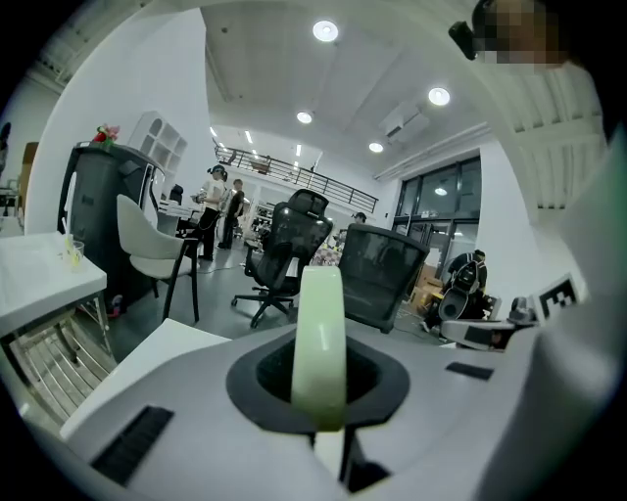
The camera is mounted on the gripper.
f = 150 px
Query: Can you tell how far the point at (282, 268) is from the camera?
Result: about 1.12 m
Query: How far is the point at (288, 195) to the point at (282, 268)?
Result: about 5.45 m
Query: distance from camera to the point at (415, 235)?
Result: about 4.50 m
Query: If you measured straight from the point at (381, 169) to the point at (415, 235) with a ruler, what would you get?
Result: about 3.72 m
Query: Taking depth into account, what's the distance between the point at (347, 271) and the point at (434, 178)?
Result: about 5.88 m
